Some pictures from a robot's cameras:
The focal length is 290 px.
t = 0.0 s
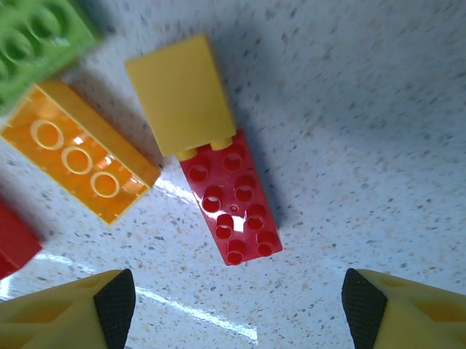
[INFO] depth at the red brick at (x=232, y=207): 13.8 cm.
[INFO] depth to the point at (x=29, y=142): 12.6 cm.
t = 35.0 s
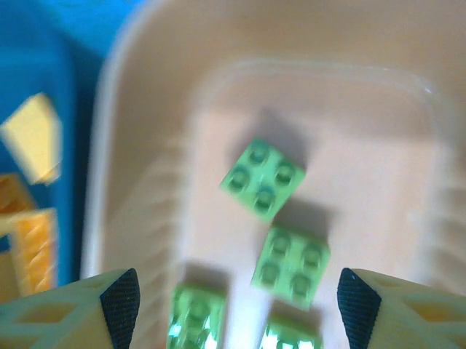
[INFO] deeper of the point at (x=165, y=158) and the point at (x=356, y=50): The point at (x=165, y=158).
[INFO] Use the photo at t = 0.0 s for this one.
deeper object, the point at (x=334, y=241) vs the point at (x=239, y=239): The point at (x=334, y=241).
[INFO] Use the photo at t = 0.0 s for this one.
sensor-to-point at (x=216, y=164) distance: 12.9 cm.
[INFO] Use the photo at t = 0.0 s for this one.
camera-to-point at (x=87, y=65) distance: 13.2 cm.
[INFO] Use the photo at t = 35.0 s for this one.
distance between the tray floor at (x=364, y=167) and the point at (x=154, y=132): 10.7 cm.
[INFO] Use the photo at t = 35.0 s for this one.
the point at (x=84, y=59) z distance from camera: 13.2 cm.
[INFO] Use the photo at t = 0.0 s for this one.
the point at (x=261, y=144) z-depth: 14.5 cm.
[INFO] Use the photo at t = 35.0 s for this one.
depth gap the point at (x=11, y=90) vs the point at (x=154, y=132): 5.9 cm.
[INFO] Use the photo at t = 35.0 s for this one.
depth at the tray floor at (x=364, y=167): 14.8 cm.
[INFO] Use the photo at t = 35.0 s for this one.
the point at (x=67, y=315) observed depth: 6.3 cm.
